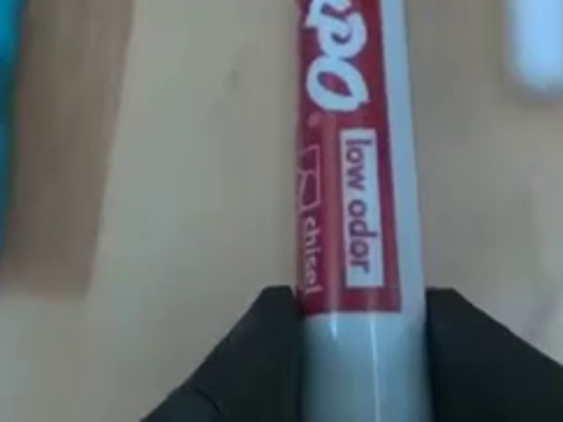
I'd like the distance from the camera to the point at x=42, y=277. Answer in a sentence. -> It's about 11.8cm away.
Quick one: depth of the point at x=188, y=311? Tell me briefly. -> 11.5cm.
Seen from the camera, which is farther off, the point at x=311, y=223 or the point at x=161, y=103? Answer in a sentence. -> The farther one is the point at x=161, y=103.
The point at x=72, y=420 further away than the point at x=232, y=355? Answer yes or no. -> yes
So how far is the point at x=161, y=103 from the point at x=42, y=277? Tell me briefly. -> Straight line: 3.4cm.
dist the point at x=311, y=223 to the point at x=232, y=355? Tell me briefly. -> Estimated: 2.4cm.
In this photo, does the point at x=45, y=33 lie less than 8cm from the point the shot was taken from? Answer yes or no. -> no
